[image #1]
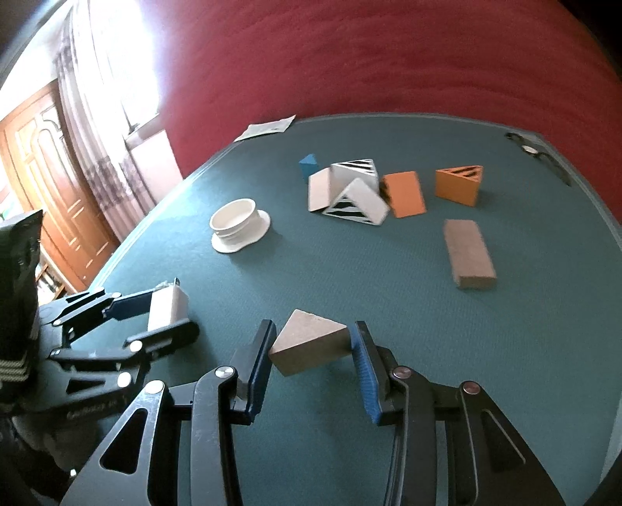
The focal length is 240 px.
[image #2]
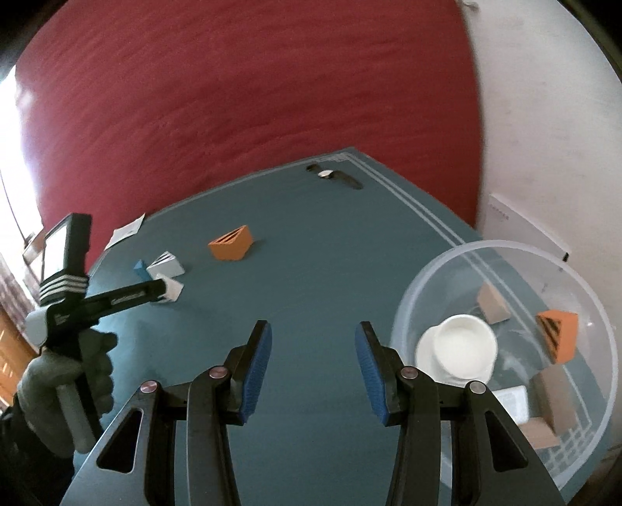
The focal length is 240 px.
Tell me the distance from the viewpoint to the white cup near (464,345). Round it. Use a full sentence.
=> In this image, the depth of the white cup near (464,345) is roughly 5 inches.
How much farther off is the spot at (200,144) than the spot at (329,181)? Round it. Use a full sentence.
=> The depth of the spot at (200,144) exceeds that of the spot at (329,181) by 3 inches.
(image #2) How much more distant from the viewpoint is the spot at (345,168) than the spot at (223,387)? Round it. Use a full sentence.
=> How much farther the spot at (345,168) is than the spot at (223,387) from the camera: 16 inches.
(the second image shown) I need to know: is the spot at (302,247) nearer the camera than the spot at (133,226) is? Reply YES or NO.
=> YES
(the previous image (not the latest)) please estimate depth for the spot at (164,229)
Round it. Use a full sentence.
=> The range from the camera to the spot at (164,229) is 12 inches.
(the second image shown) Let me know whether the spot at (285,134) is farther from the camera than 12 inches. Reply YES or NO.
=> YES
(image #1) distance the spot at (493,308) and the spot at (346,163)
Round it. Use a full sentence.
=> From the spot at (493,308) to the spot at (346,163) it is 7 inches.
